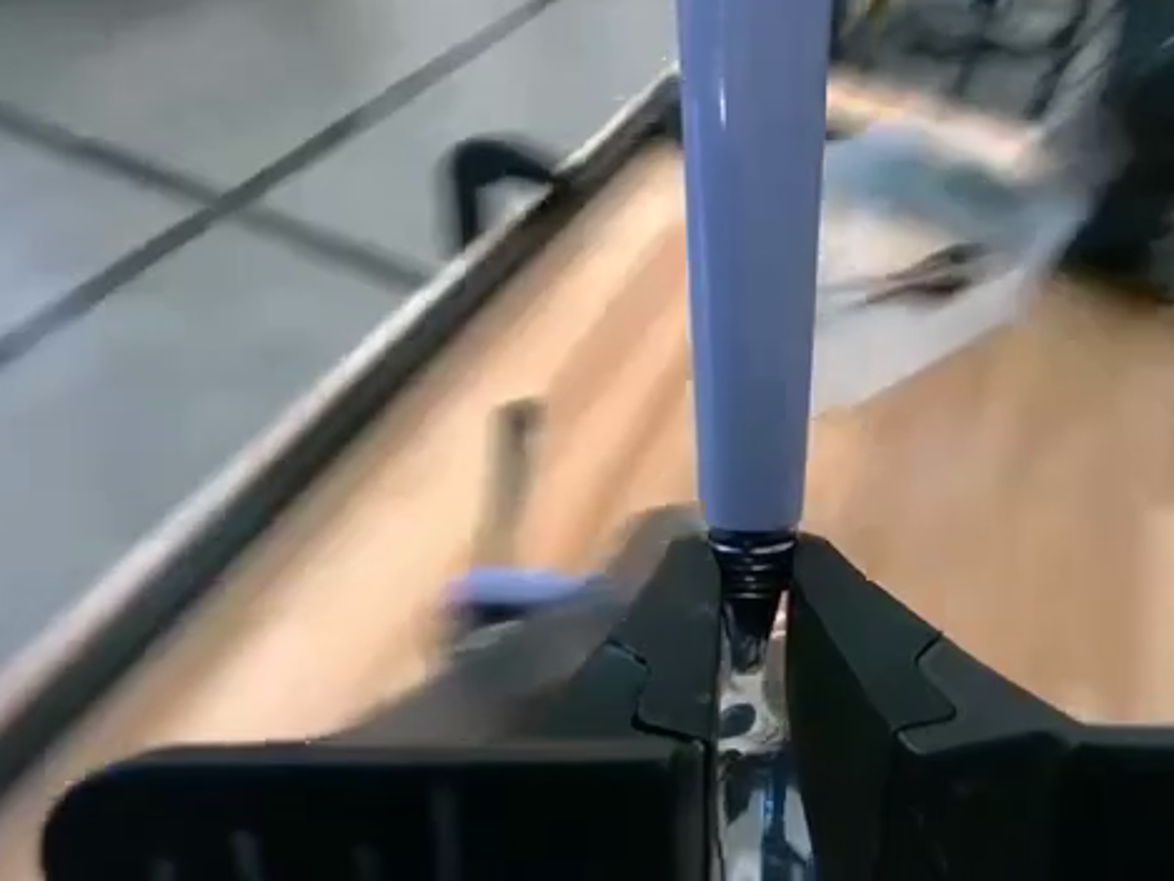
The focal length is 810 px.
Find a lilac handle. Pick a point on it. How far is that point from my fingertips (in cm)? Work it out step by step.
Where the fingertips would meet: at (746, 578), depth: about 11.0 cm
Lilac handle: at (754, 231), depth: about 8.8 cm
Forward = object depth - fingertip depth = 8.8 - 11.0 = -2.2 cm
Right of the fingertips: about -0.1 cm
Down from the fingertips: about -4.1 cm
Straight-line distance = sqrt(forward^2 + right^2 + down^2) = sqrt((-2.2)^2 + (-0.1)^2 + (-4.1)^2) = 4.7 cm
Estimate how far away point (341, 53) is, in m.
2.52
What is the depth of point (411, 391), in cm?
45.5
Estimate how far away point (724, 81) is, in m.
0.08
